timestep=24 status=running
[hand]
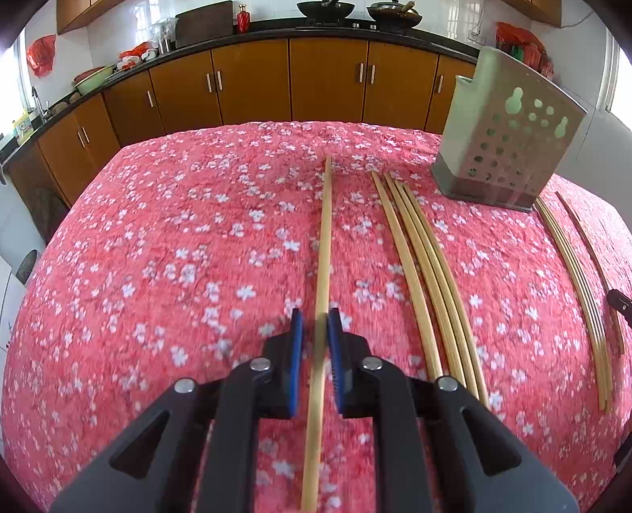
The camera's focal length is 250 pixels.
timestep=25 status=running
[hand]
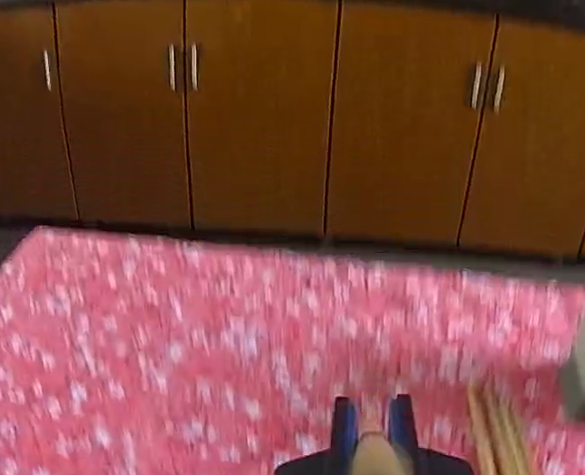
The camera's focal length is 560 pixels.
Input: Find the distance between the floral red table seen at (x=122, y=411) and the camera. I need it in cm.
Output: 30.8
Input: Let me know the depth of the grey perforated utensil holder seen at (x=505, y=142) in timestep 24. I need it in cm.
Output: 14.3
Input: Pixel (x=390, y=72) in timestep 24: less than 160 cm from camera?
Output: Yes.
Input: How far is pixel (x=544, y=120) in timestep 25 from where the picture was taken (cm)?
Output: 130.2
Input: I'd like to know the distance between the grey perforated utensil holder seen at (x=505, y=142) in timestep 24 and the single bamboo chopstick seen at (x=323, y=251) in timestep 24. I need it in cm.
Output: 17.7
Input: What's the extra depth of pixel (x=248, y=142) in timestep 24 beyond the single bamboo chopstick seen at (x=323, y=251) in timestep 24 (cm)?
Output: 9.4
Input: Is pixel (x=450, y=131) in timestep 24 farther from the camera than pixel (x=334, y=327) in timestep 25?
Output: No.
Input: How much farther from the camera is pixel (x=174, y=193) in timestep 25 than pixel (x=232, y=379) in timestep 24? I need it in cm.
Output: 148.7
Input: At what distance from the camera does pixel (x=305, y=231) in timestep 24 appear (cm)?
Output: 16.9
